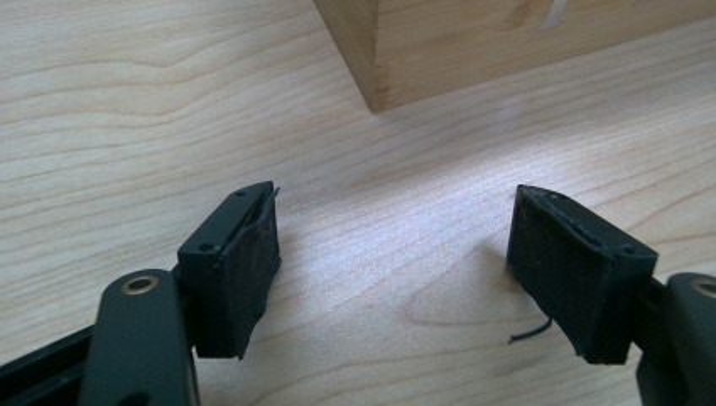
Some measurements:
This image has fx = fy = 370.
- i need the depth for the spot at 279,141
Tell me briefly.
- It's about 0.125m away.
- From where this photo was taken, how far away is the spot at 706,224? Tell me briefly.
- It's about 0.111m away.
- How far is the spot at 652,212 from where the picture was taken? Tell me briefly.
- 0.112m.
- Where along the depth axis is the spot at 382,219, counting from the camera? Tell me briefly.
- Close to 0.111m.
- Tell me how far into the scene the spot at 213,205 sits, measured from the camera. Tell me briefly.
- 0.114m or so.
- How far does the spot at 553,161 sit from the spot at 213,205? Tell me briefly.
- Around 0.111m.
